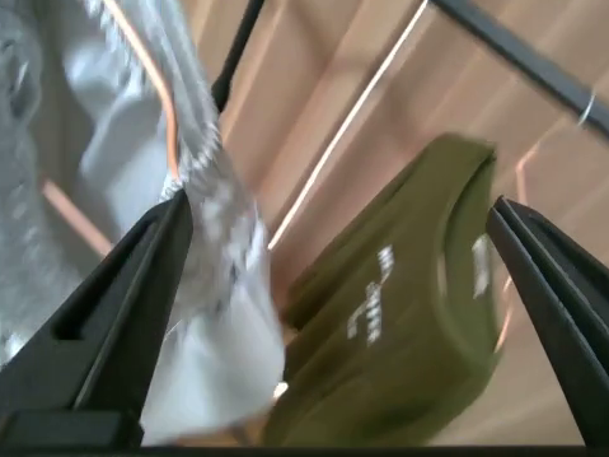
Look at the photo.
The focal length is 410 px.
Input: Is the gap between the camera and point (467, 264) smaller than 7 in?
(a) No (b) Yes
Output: a
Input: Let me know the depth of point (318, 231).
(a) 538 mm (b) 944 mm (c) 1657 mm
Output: b
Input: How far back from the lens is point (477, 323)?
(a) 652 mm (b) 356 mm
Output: b
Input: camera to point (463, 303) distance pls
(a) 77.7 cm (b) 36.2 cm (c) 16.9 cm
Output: b
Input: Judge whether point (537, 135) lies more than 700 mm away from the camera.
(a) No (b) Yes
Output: a
